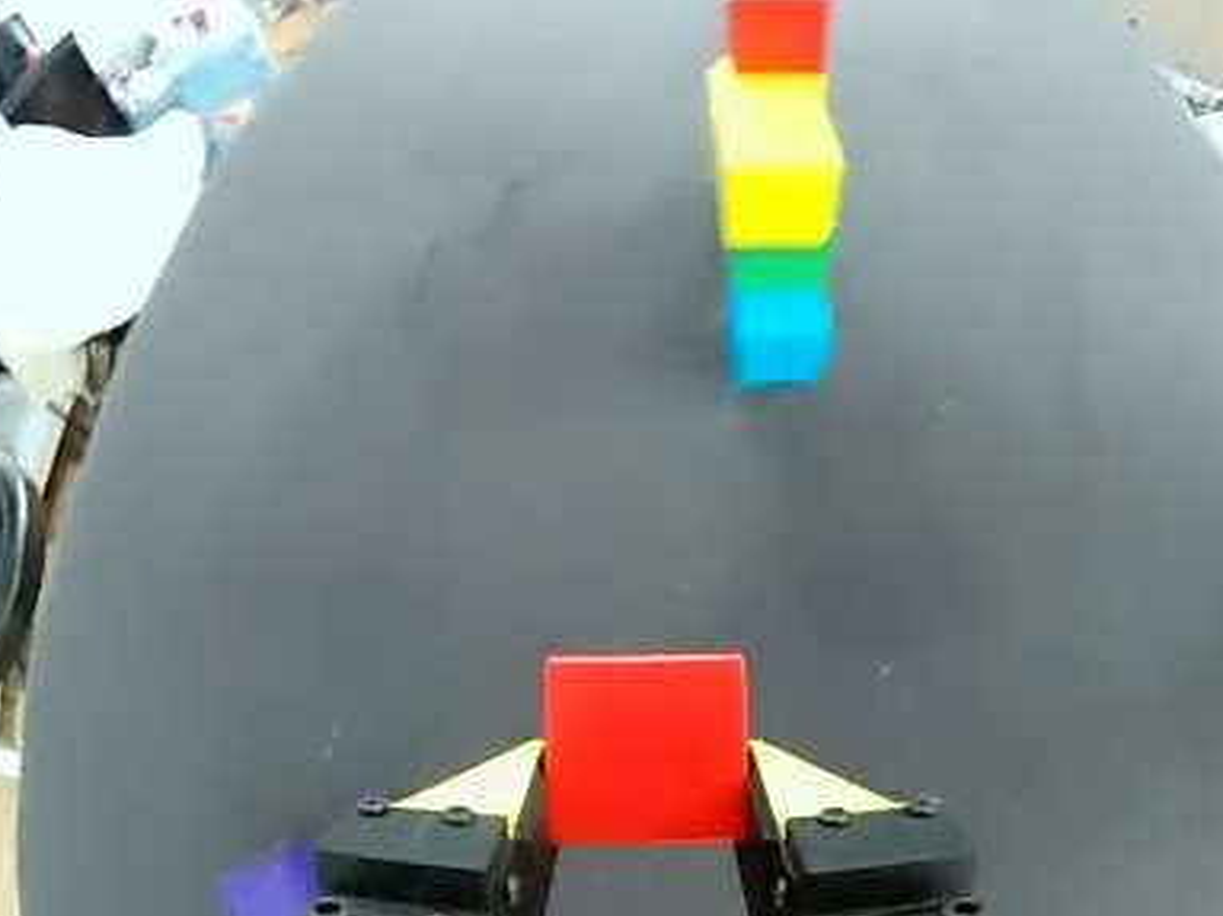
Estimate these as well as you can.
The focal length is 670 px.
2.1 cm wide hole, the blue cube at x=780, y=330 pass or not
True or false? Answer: False.
